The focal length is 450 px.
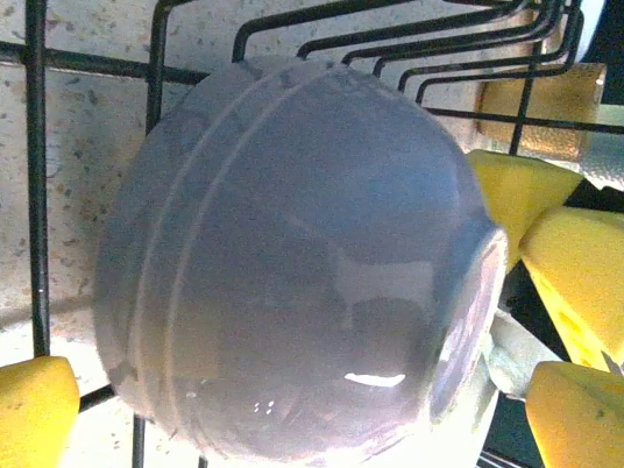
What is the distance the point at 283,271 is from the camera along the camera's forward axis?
8.4 cm

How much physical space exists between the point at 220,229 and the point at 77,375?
83mm

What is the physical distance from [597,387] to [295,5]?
15.0 cm

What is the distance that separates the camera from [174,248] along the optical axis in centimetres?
8.5

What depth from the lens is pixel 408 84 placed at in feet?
0.847

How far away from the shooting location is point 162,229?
8.6 centimetres

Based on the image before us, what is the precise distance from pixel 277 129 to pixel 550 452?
0.268 feet

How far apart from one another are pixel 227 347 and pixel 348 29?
0.526ft

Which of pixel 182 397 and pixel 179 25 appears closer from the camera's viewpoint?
pixel 182 397

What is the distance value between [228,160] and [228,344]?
35 millimetres

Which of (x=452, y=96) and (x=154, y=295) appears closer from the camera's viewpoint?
(x=154, y=295)

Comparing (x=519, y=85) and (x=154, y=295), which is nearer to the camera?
(x=154, y=295)

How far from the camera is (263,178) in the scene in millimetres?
86

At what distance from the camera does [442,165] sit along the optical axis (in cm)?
10.2

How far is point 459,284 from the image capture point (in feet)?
0.305

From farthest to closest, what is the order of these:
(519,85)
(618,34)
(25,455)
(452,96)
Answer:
(618,34)
(519,85)
(452,96)
(25,455)

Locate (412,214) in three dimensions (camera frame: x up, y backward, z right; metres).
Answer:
(0.004, -0.092, 0.020)

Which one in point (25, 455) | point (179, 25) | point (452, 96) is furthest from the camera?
point (452, 96)

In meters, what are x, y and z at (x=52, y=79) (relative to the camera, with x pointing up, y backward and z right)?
(0.037, -0.103, -0.062)

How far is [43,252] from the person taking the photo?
10.2cm

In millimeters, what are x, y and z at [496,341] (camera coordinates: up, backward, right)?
(-130, -561, 223)

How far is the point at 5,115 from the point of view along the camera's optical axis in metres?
0.097
